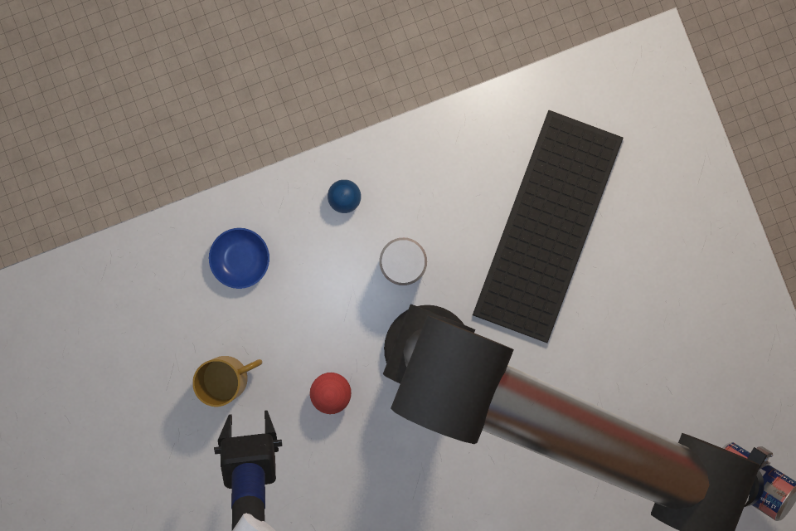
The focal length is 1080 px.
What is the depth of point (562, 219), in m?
1.761
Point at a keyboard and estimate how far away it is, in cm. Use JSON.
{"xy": [547, 226], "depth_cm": 176.1}
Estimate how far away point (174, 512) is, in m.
1.767
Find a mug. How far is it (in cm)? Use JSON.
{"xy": [221, 380], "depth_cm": 176.7}
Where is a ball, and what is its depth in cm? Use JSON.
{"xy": [344, 196], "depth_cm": 172.1}
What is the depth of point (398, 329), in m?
1.737
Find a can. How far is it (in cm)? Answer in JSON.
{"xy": [403, 261], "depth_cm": 166.4}
